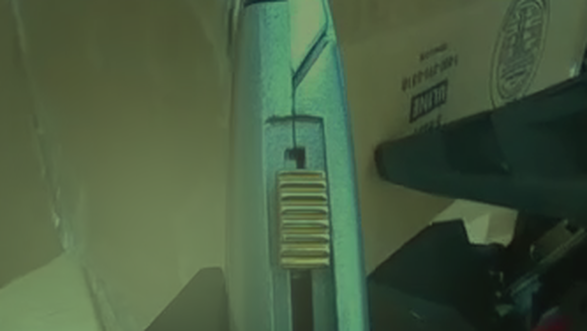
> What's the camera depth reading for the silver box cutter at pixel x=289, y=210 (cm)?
7.7 cm.
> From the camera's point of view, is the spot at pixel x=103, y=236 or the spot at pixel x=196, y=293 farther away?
The spot at pixel x=103, y=236.
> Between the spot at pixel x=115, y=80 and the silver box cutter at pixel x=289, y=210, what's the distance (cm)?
10.5 cm.
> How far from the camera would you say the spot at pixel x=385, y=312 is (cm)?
8.5 cm.
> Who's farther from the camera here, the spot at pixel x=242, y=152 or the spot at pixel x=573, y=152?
The spot at pixel x=573, y=152.
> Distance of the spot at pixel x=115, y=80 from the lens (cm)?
16.3 cm.
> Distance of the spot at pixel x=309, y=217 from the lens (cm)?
7.7 cm.
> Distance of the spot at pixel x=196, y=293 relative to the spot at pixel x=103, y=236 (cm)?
12.3 cm.
